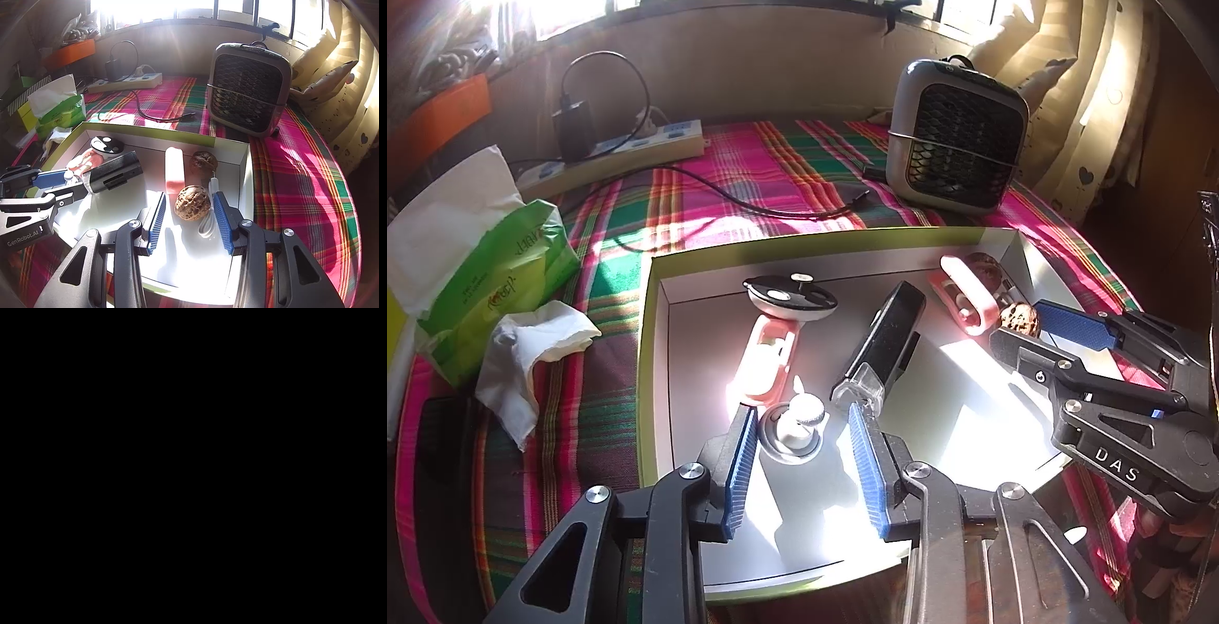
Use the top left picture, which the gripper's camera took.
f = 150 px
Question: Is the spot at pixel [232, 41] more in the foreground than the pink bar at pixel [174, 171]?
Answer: no

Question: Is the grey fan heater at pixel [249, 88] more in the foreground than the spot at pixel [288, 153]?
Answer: yes

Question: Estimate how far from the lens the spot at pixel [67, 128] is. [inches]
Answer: Its depth is about 8.8 inches.

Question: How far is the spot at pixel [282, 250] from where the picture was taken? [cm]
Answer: Estimated at 5.4 centimeters.

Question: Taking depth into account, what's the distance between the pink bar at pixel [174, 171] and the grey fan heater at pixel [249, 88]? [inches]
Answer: About 5.6 inches, straight-line.

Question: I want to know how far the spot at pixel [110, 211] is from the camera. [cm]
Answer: I'd say 12.7 centimeters.

